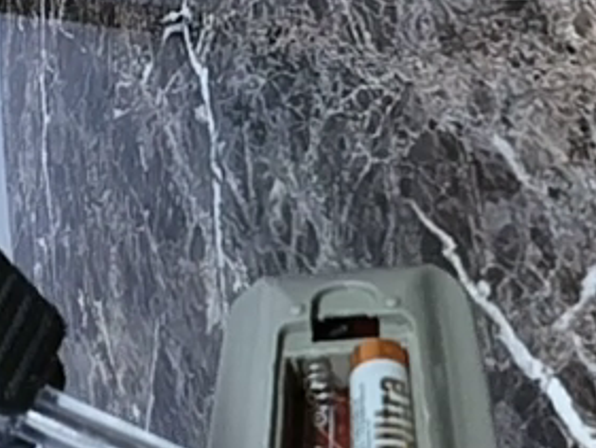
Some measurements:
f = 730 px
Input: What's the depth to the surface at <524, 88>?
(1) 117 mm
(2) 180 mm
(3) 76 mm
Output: 2
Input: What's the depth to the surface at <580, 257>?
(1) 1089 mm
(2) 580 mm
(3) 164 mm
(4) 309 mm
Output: 3
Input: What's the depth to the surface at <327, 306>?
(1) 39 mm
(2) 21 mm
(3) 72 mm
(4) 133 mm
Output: 4
